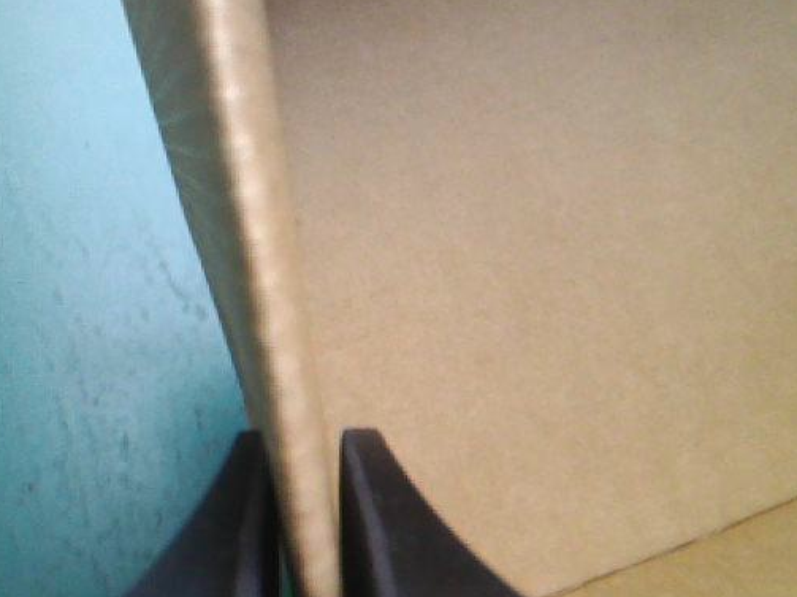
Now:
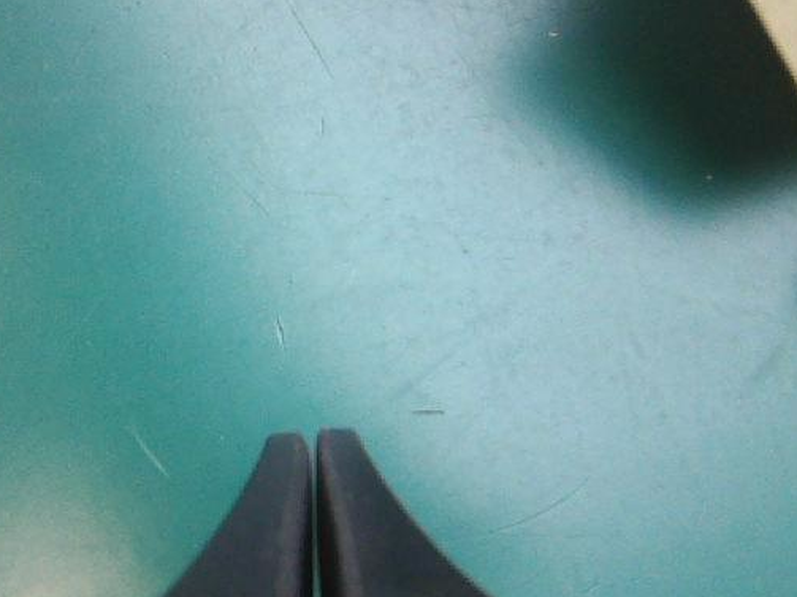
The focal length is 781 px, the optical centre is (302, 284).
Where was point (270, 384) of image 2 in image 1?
out of view
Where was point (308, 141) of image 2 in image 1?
out of view
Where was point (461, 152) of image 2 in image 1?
out of view
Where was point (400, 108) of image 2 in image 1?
out of view
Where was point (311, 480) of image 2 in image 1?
on the gripper
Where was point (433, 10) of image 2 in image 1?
out of view
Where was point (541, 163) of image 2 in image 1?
out of view
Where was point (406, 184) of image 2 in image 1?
out of view
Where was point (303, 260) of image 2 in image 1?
out of view
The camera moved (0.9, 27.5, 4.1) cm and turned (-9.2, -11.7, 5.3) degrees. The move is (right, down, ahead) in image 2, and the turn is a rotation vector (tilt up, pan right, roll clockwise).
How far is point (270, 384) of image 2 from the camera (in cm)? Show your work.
In image 1: out of view, so can't triangulate
Depth ~ 24.6 cm
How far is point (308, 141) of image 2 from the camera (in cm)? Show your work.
In image 1: out of view, so can't triangulate
Depth ~ 26.0 cm
